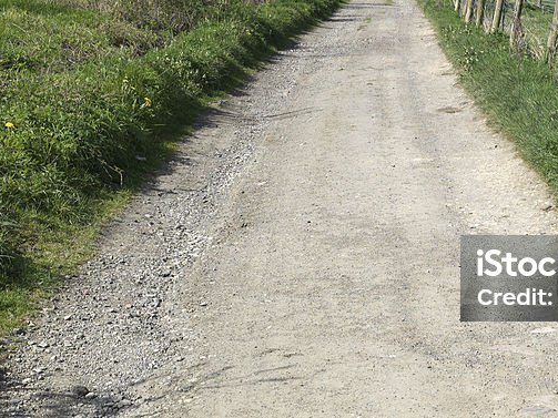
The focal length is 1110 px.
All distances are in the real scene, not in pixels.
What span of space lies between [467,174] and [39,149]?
156 inches

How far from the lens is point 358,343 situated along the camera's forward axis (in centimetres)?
639

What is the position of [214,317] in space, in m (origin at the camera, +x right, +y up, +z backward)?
(-0.40, -0.68, -7.00)

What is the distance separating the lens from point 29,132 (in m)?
10.2

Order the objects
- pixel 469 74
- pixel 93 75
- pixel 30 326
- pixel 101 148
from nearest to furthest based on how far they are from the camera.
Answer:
pixel 30 326
pixel 101 148
pixel 93 75
pixel 469 74

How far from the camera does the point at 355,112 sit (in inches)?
575

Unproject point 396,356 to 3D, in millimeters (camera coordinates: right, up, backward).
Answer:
(657, -825, -6170)

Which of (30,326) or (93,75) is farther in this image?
(93,75)

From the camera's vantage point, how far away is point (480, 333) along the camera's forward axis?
21.3 feet

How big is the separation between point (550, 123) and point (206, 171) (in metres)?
3.48

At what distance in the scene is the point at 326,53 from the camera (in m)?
22.4

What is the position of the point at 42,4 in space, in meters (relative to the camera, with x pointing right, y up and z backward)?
(-4.43, 3.83, -21.15)

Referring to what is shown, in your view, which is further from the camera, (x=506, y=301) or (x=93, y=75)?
(x=93, y=75)

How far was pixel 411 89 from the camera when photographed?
16517mm

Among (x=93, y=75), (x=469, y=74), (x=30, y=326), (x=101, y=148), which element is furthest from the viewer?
(x=469, y=74)

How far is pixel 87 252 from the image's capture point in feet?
27.7

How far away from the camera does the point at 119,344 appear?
6656 millimetres

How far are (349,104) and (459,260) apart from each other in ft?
25.0

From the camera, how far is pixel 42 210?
9.15 m

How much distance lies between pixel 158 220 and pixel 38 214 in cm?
102

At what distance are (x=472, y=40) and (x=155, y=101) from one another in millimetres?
7702

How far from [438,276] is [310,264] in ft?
3.19

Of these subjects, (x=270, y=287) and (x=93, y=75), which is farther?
(x=93, y=75)
